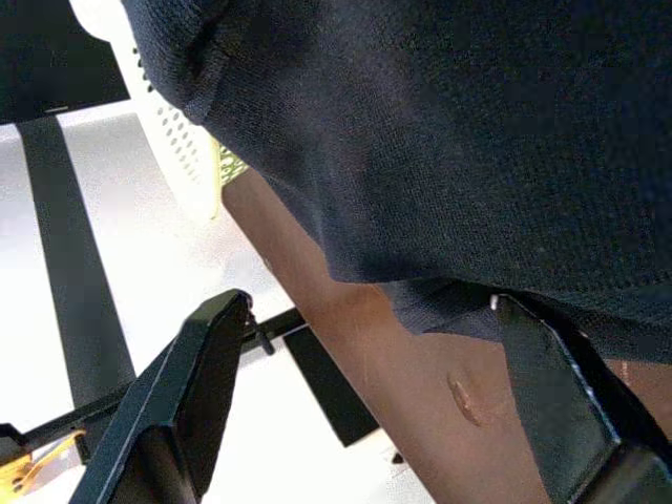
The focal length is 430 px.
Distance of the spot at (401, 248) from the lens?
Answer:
about 10.2 centimeters
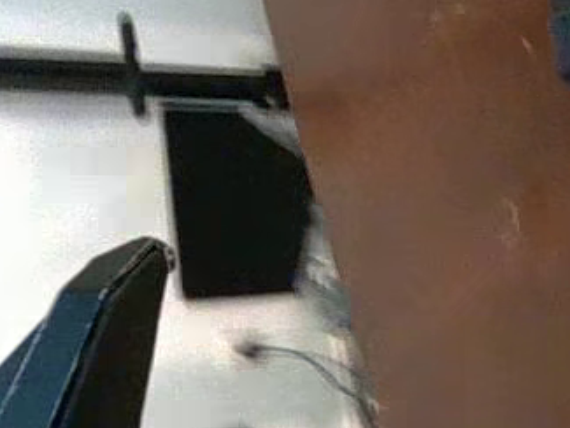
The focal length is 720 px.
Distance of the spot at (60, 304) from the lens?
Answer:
about 8.7 centimeters
